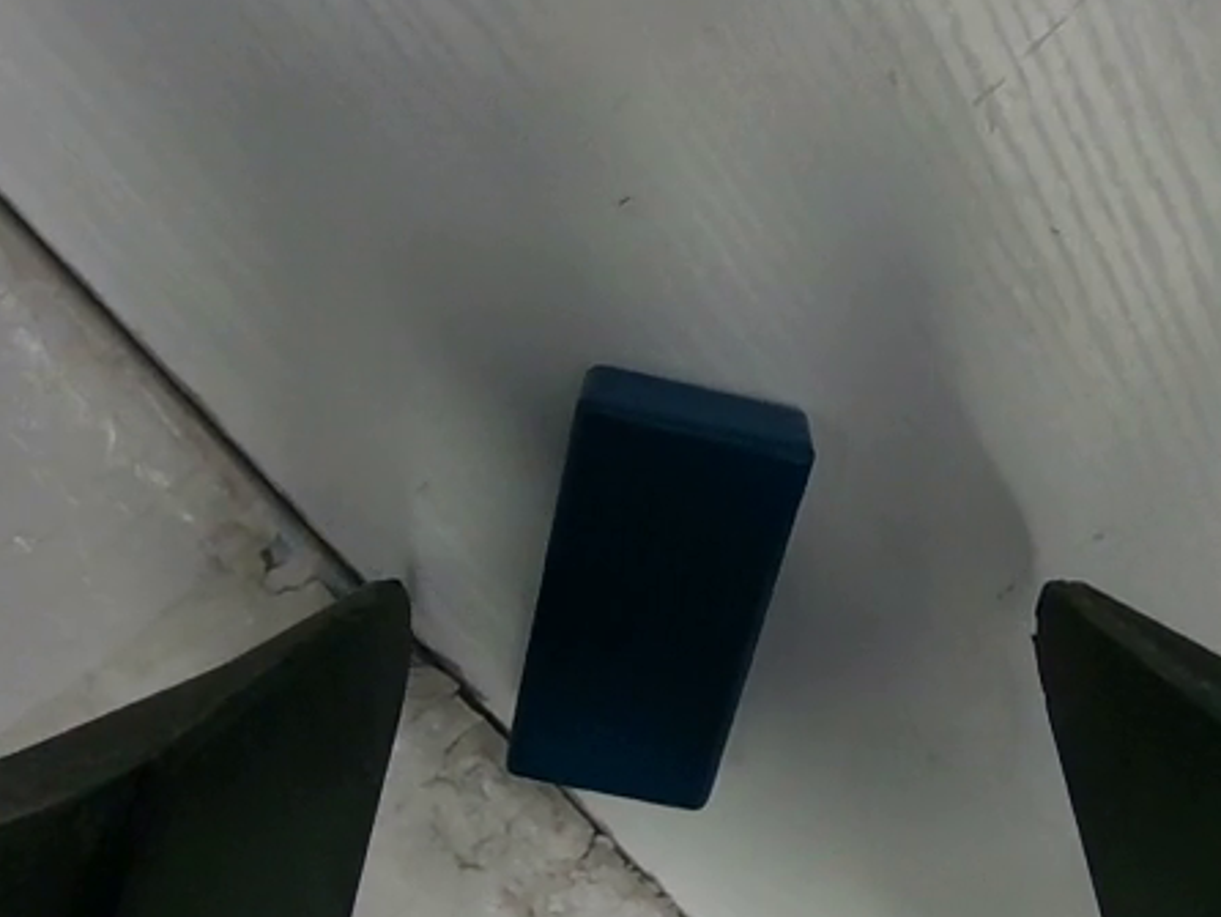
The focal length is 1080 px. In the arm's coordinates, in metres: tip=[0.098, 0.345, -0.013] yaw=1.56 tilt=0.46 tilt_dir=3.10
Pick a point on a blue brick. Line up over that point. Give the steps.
Blue brick: pixel (661, 581)
Where the gripper would land: (732, 584)
Offset right in the picture ≈ -0.009 m
Offset up in the picture ≈ 0.007 m
Picture right, in the arm's axes = (cos(yaw), sin(yaw)) = (cos(1.56), sin(1.56)) = (0.011, 1.000)
Picture up, in the arm's axes = (-sin(yaw), cos(yaw)) = (-1.000, 0.011)
Move = offset right × picture right + offset up × picture up = -0.009 × (0.011, 1.000) + 0.007 × (-1.000, 0.011) = (-0.007, -0.009) m
Goal = tip + move = (0.098, 0.345) + (-0.007, -0.009) = (0.091, 0.336) m
Length of the move = √((-0.007)² + (-0.009)²) = 0.011 m
Lined up already (within 0.02 m)? 0.011 < 0.02, so yes
